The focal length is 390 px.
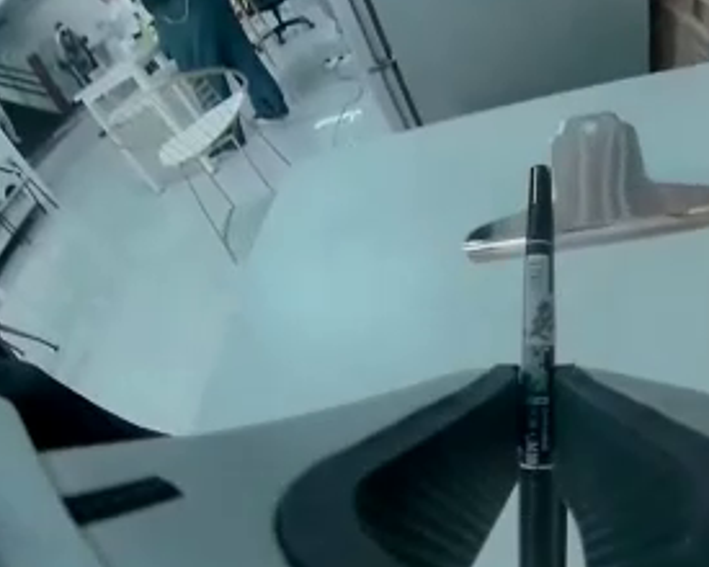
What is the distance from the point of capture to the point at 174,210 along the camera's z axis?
259.9 cm

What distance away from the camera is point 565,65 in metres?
0.562

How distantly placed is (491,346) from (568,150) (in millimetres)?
125

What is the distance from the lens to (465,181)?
0.286 metres

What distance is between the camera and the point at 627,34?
0.477 metres

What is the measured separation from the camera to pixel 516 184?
0.844ft

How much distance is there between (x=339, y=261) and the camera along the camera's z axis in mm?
306

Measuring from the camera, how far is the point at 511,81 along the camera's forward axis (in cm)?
61.7

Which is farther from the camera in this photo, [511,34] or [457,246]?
[511,34]

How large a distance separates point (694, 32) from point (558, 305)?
0.647 metres

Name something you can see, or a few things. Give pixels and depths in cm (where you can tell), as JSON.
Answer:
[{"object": "pen", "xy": [537, 302]}, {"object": "silver metal clip", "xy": [607, 194], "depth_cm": 18.7}]

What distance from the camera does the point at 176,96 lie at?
2.323 meters

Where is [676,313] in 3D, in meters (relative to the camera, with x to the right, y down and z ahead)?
(0.157, 0.025, 0.155)

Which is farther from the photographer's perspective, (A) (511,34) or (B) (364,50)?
(B) (364,50)

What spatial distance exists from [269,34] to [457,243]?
4.683 m

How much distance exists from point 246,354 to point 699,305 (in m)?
0.295

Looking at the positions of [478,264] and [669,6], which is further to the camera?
[669,6]

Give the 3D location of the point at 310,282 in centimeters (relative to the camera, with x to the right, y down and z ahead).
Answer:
(-3.2, -0.1, 31.0)
